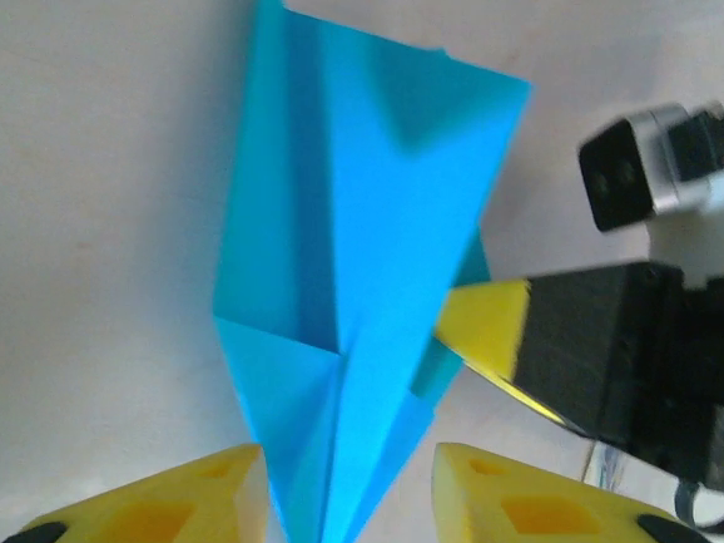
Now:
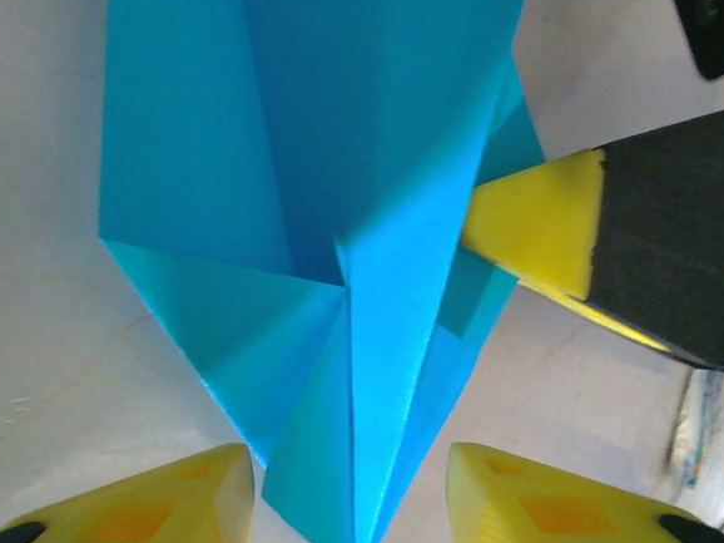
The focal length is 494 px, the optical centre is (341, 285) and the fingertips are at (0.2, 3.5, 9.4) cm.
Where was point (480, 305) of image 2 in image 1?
[437, 380]
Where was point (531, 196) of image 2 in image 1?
[481, 308]
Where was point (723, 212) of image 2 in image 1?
[603, 330]
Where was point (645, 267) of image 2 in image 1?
[551, 363]
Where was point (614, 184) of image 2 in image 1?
[535, 305]
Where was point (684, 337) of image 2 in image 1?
[573, 414]
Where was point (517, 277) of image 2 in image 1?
[465, 360]
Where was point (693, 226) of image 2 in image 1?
[583, 338]
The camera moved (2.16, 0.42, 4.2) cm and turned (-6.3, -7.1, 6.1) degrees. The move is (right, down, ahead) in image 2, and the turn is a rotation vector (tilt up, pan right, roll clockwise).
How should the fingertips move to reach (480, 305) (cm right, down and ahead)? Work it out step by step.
Match in image 1: (437, 380)
Lens distortion: small
Corrected for the turn = (437, 380) rotated by (6.3, 7.1, -6.1) degrees = (508, 313)
Parallax in x = 508 - 480 = 28 px
Pixels from centre = 508 - 341 = 167 px
Depth = (focal length · move right - pixels from centre · move ahead) / parallax = (494 · 2.16 - 167 · 4.2) / 28 = (1067.04 - 701.4) / 28 = 365.64 / 28 = 13.1 cm
Right of the camera = (x - centre x) · depth / focal length = (480 - 341) · 13.1 / 494 = 3.7 cm
Down from the camera = (y - centre y) · depth / focal length = (305 - 285) · 13.1 / 494 = 0.5 cm
Offset = (right, down, depth) - fingertips = (3.7, 0.5, 13.1) - (0.2, 3.5, 9.4) = (3.5, -3.0, 3.7) cm
Between the fingers? no
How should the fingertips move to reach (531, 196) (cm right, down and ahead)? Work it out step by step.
Match in image 1: (481, 308)
Lens distortion: small
Corrected for the turn = (481, 308) rotated by (6.3, 7.1, -6.1) degrees = (549, 234)
Parallax in y = 234 - 196 = 38 px
Pixels from centre = 234 - 285 = -51 px
Depth = (focal length · move down - pixels from centre · move ahead) / parallax = (494 · 0.42 - (-51) · 4.2) / 38 = (207.48 - (-214.2)) / 38 = 421.68 / 38 = 11.1 cm
Right of the camera = (x - centre x) · depth / focal length = (531 - 341) · 11.1 / 494 = 4.3 cm
Down from the camera = (y - centre y) · depth / focal length = (196 - 285) · 11.1 / 494 = -2.0 cm
Offset = (right, down, depth) - fingertips = (4.3, -2.0, 11.1) - (0.2, 3.5, 9.4) = (4.1, -5.5, 1.7) cm
Between the fingers? no
